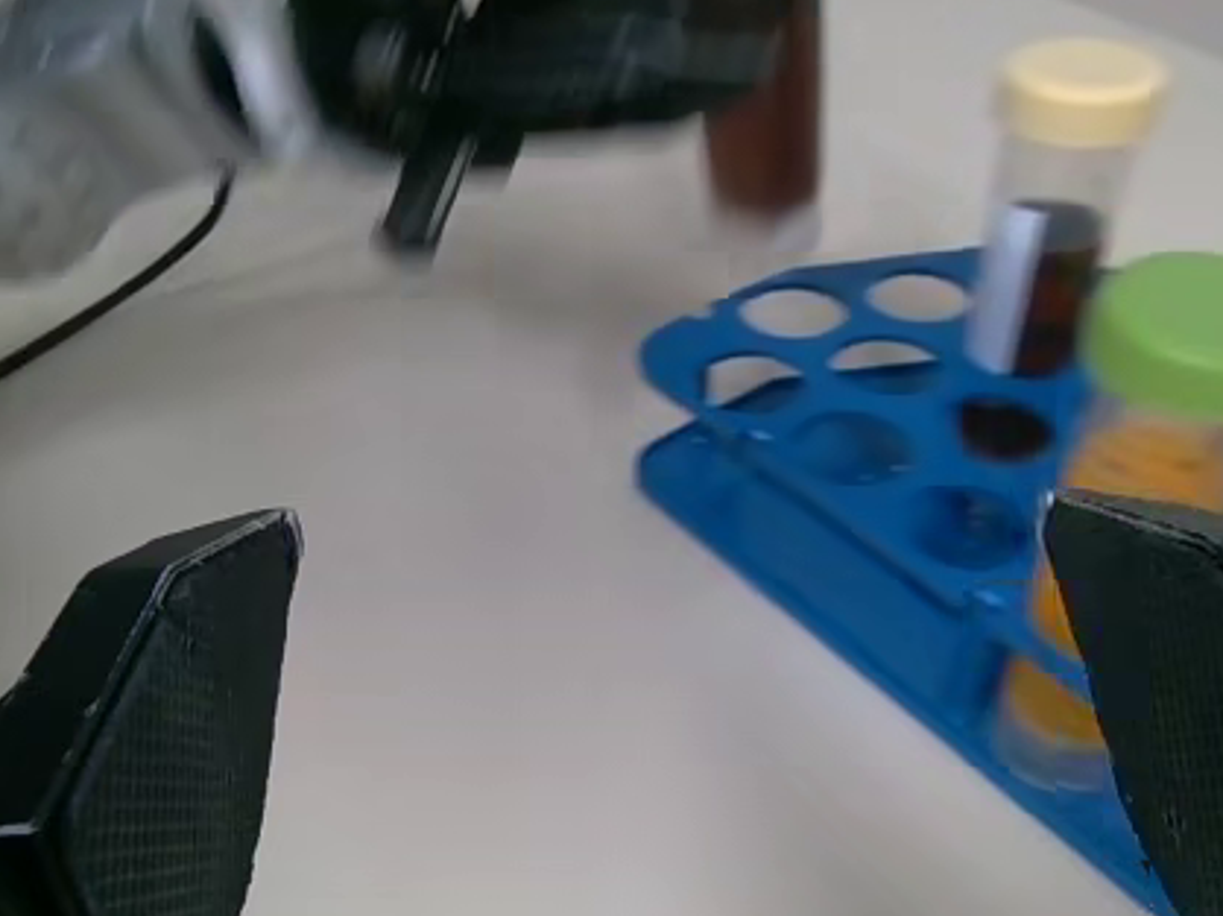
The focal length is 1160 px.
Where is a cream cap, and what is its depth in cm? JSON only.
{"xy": [1072, 92], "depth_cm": 24.2}
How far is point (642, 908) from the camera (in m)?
0.241
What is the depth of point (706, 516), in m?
0.319
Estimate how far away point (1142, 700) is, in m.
0.088
